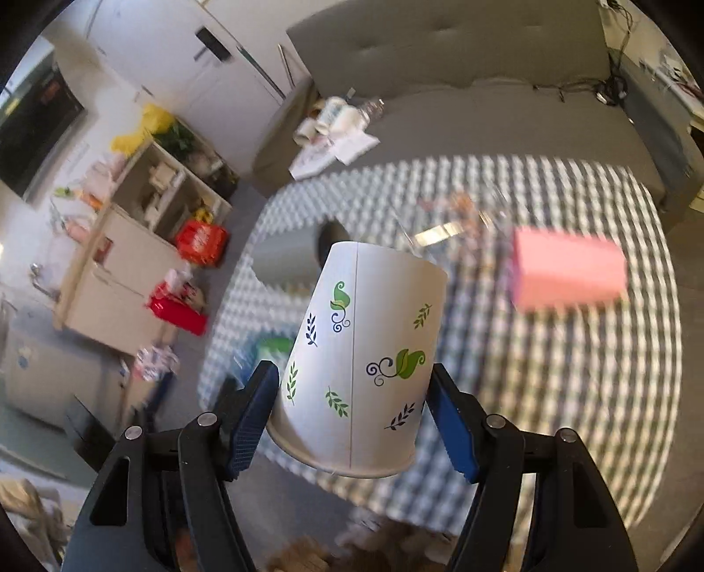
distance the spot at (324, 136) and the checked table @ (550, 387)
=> 1.011m
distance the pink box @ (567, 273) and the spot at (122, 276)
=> 1.705m
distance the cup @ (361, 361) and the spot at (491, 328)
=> 0.168m
